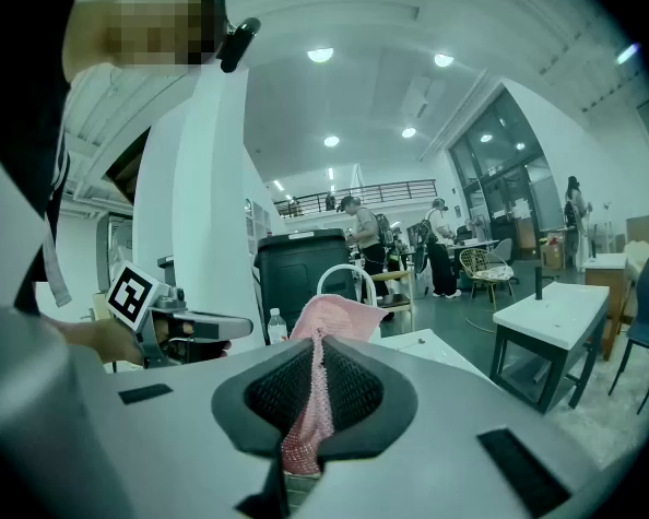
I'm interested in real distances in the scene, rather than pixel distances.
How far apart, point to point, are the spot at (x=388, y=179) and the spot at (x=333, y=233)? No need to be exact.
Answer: 604cm
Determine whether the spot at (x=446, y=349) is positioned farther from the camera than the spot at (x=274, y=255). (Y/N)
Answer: N
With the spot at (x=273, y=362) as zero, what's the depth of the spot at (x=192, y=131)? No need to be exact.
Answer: 42cm
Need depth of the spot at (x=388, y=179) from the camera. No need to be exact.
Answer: 565cm
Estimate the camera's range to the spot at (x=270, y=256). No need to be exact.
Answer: 88cm
